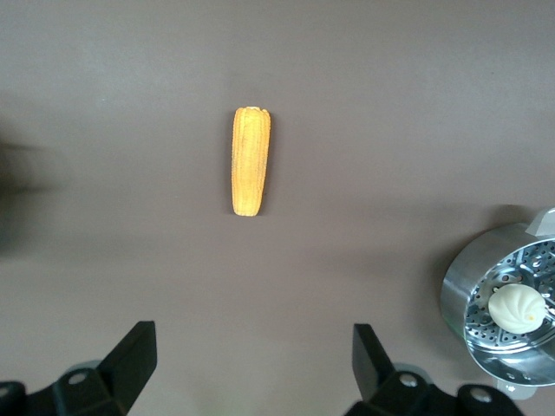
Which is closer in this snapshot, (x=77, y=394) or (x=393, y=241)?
(x=77, y=394)

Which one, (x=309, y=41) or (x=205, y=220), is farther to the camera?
(x=205, y=220)

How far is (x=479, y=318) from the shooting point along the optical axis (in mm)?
566

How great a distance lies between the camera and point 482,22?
0.457m

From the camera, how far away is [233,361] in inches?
23.37

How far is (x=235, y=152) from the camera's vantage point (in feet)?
1.507

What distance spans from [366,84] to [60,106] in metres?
0.448

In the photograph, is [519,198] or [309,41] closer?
[309,41]

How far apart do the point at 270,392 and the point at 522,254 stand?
1.602 feet

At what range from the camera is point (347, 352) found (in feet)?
1.925

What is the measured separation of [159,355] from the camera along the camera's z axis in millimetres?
592

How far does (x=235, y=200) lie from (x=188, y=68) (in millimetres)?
200

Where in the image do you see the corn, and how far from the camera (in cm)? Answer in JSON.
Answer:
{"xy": [250, 159], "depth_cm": 45.6}

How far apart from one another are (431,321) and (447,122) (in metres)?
0.329

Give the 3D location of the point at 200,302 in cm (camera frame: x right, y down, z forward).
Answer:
(-13.3, 15.6, 56.5)

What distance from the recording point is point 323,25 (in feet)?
1.508

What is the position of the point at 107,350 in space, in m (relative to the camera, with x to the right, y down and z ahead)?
(-0.306, 0.251, 0.590)

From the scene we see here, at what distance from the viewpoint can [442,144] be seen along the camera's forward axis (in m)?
0.497
